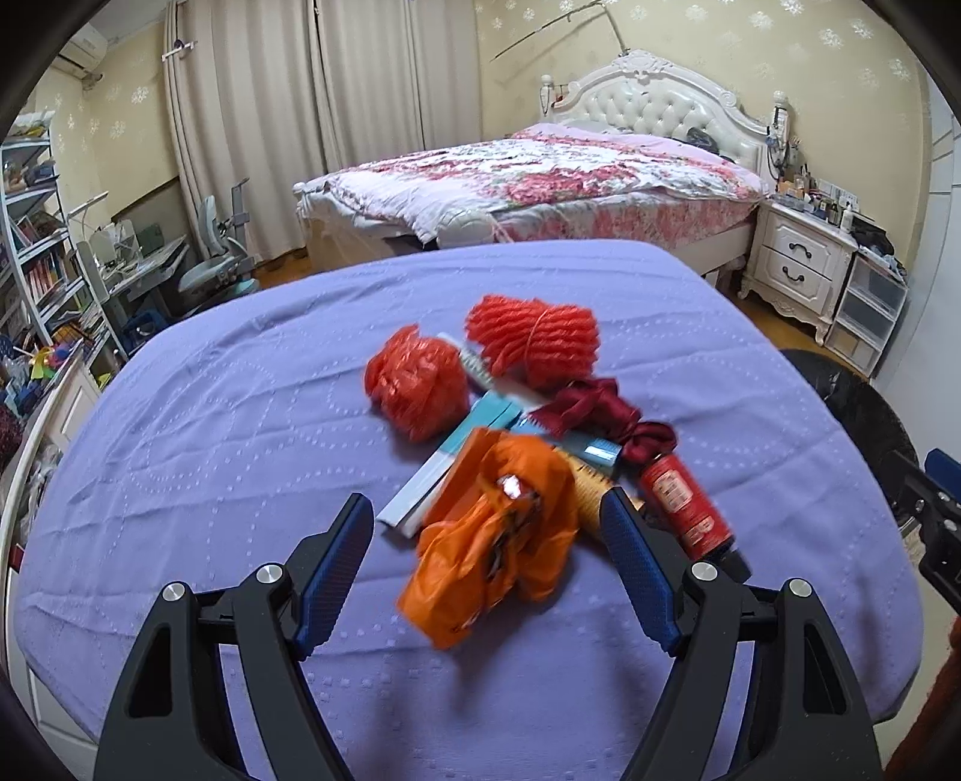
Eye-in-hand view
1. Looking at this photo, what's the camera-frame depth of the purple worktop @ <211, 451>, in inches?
About 8.0 inches
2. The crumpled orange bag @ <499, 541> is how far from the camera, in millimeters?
About 114 millimeters
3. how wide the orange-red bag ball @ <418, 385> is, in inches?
About 2.1 inches
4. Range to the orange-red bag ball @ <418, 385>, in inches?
About 7.1 inches
